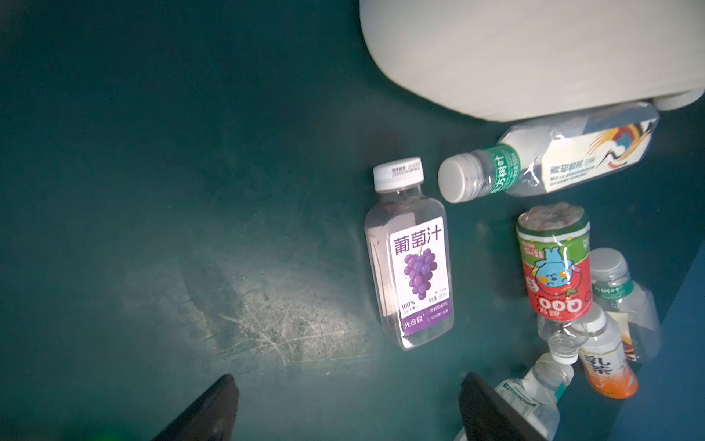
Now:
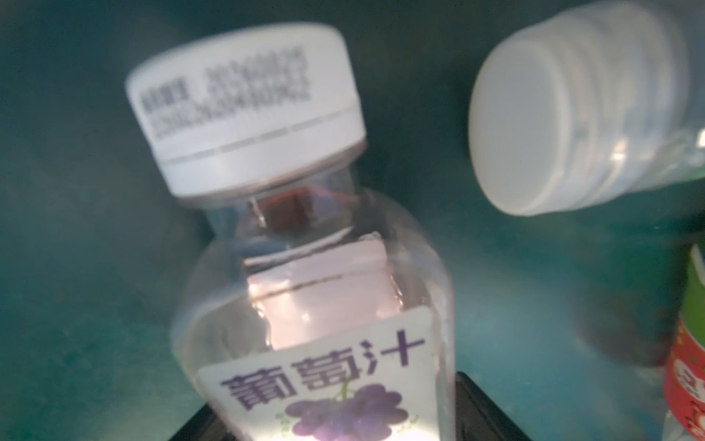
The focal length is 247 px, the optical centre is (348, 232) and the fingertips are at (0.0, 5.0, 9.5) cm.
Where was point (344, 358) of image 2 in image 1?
[423, 233]
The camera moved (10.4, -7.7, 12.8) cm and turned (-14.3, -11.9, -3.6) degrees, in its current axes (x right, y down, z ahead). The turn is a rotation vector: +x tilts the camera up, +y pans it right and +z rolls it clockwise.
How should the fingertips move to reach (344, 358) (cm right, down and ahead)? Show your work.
Same point in image 1: (423, 233)
Lens distortion: small
Corrected for the turn = (423, 233) rotated by (14.3, 11.9, 3.6) degrees = (489, 174)
Shift in y = 174 − 358 = -184 px
Pixels from centre = 174 − 232 = -58 px
Depth = (focal length × move down − pixels from centre × move ahead) ÷ shift = (247 × (-7.7) − (-58) × 12.8) ÷ (-184) = (-1901.9 − (-742.4)) ÷ (-184) = -1159.5 ÷ (-184) = 6.3 cm
Right of the camera ≈ -0.1 cm
Down from the camera ≈ 3.0 cm
Offset = (right, down, depth) − fingertips = (-0.1, 3.0, 6.3) − (0.0, 5.0, 9.5) = (-0.1, -2.0, -3.2) cm
Between the fingers? no
